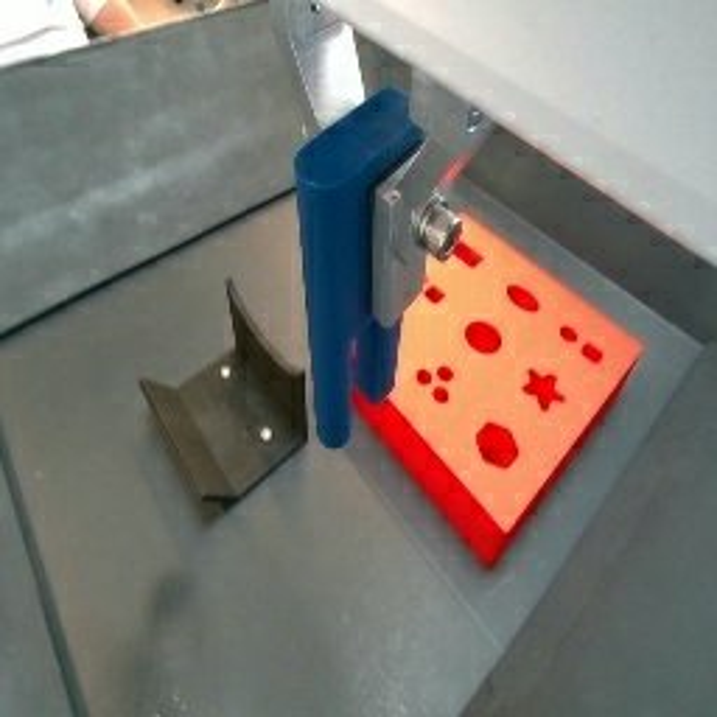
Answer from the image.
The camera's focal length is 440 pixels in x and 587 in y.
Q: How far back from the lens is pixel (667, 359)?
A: about 0.486 m
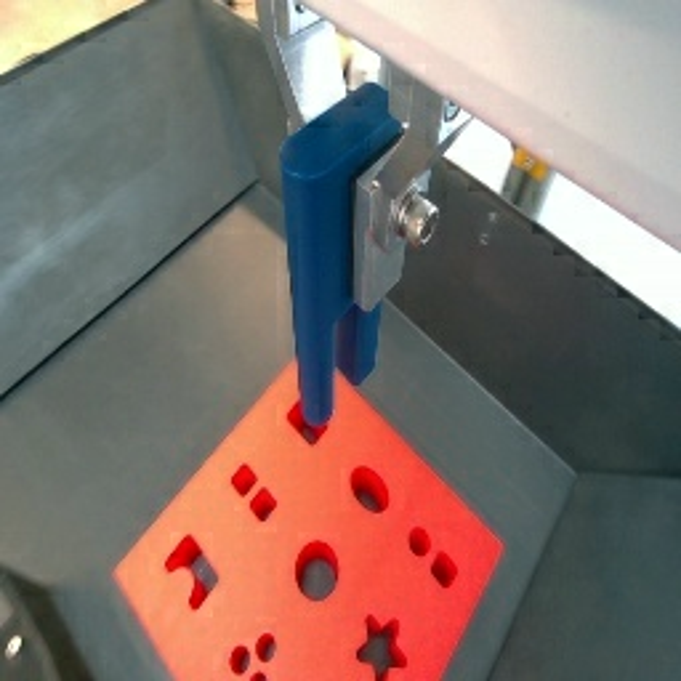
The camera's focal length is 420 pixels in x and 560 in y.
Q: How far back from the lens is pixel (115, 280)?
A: about 0.504 m
